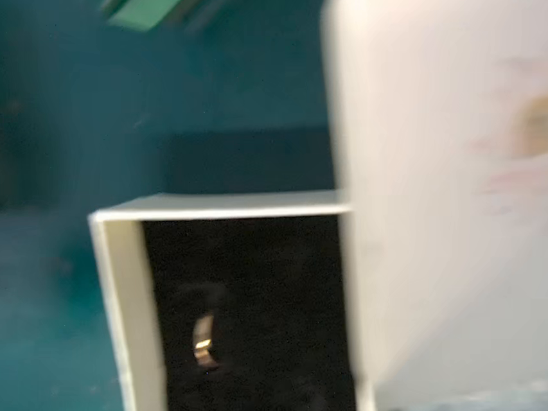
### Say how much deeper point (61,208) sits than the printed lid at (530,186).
4.1 in

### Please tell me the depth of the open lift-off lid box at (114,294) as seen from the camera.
5.8 in

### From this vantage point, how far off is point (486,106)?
3.5 in

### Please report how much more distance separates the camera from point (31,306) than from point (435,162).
4.6 in

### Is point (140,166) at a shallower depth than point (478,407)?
no

